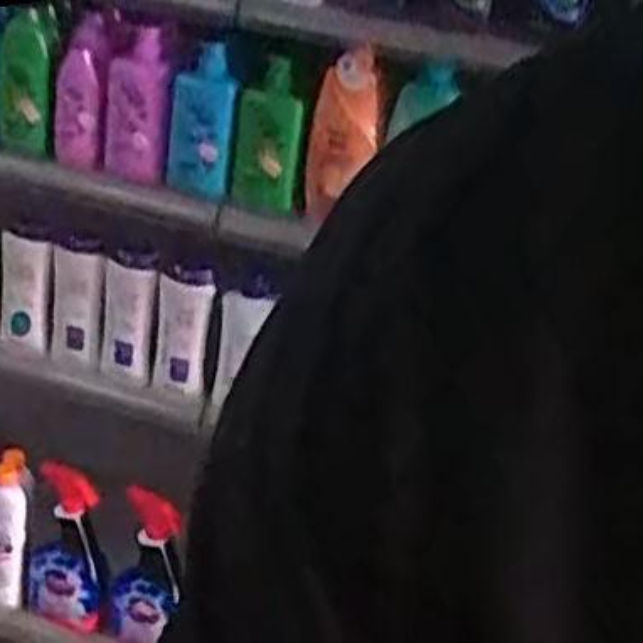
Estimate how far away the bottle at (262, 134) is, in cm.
172.5
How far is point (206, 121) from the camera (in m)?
1.70
